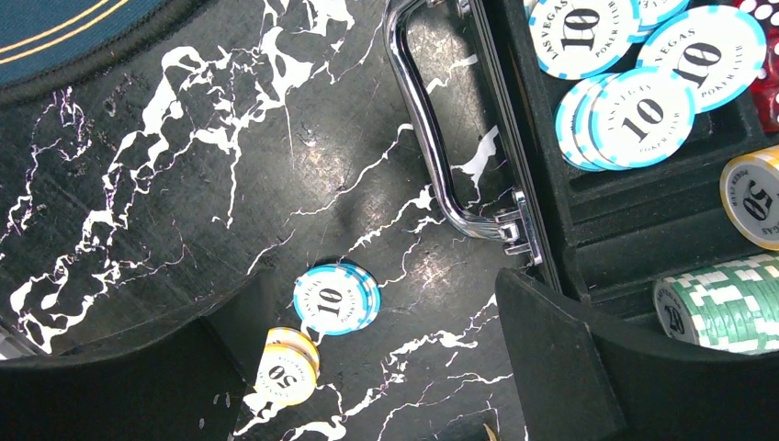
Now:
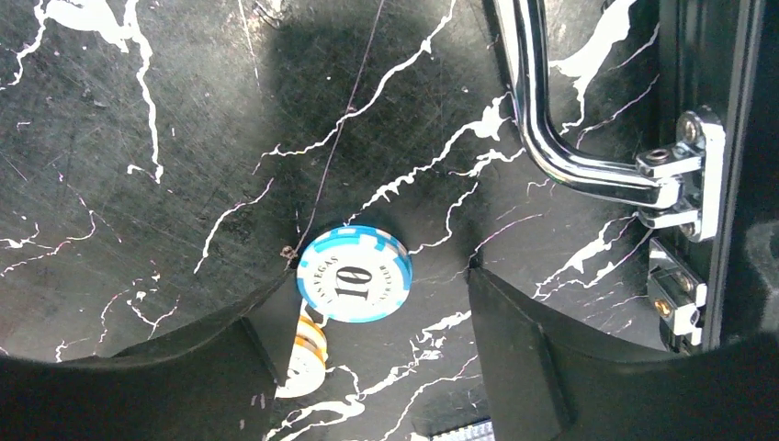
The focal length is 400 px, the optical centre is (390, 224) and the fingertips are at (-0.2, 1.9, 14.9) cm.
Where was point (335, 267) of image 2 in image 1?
[319, 288]
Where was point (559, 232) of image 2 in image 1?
[479, 276]
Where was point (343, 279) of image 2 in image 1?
[323, 298]
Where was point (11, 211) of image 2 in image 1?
[138, 242]
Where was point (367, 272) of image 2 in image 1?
[339, 294]
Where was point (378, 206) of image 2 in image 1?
[359, 250]
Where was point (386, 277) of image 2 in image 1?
[351, 298]
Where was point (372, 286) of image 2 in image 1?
[342, 305]
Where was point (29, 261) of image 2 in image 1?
[137, 278]
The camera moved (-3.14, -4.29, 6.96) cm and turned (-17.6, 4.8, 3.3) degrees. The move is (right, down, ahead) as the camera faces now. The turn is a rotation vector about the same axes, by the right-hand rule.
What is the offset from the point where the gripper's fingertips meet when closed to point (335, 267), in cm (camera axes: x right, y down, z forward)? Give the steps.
In image 1: (319, 288)
Lens distortion: small
Corrected for the turn = (319, 288) rotated by (17.6, -4.8, -3.3) degrees = (284, 169)
Disparity in y = 169 - 267 = -98 px
Pixels from centre = 169 - 224 = -55 px
Depth = (focal length * move down - pixels from centre * move ahead) / disparity = (400 * (-4.29) - (-55) * 6.96) / (-98) = (-1716 - (-382.8)) / (-98) = -1333.2 / (-98) = 13.6 cm
Right of the camera = (x - centre x) * depth / focal length = (335 - 390) * 13.6 / 400 = -1.9 cm
Down from the camera = (y - centre y) * depth / focal length = (267 - 224) * 13.6 / 400 = 1.5 cm
Offset = (right, down, depth) - fingertips = (-1.9, 1.5, 13.6) - (-0.2, 1.9, 14.9) = (-1.7, -0.4, -1.3) cm
Would closing now pinch that exact spot? maybe
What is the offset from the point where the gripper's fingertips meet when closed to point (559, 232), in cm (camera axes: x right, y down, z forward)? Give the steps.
In image 1: (479, 276)
Lens distortion: small
Corrected for the turn = (479, 276) rotated by (17.6, -4.8, -3.3) degrees = (444, 148)
Disparity in x = 444 - 559 = -115 px
Pixels from centre = 444 - 390 = 54 px
Depth = (focal length * move right - pixels from centre * move ahead) / disparity = (400 * (-3.14) - 54 * 6.96) / (-115) = (-1256 - 375.84) / (-115) = -1631.84 / (-115) = 14.2 cm
Right of the camera = (x - centre x) * depth / focal length = (559 - 390) * 14.2 / 400 = 6.0 cm
Down from the camera = (y - centre y) * depth / focal length = (232 - 224) * 14.2 / 400 = 0.3 cm
Offset = (right, down, depth) - fingertips = (6.0, 0.3, 14.2) - (-0.2, 1.9, 14.9) = (6.2, -1.6, -0.7) cm
Would closing now pinch that exact spot? no
